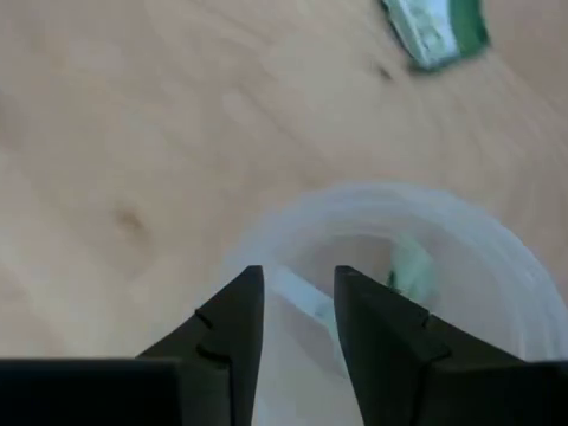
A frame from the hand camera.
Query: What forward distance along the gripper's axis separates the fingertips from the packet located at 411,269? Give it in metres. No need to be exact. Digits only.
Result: 0.05
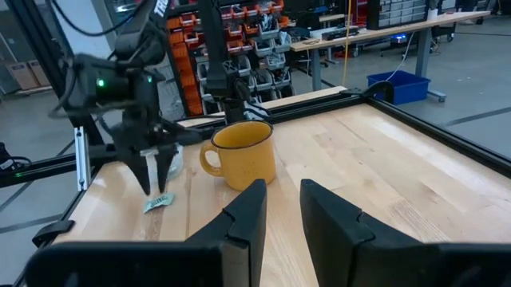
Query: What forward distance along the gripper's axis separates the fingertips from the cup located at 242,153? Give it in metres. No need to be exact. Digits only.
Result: 0.29
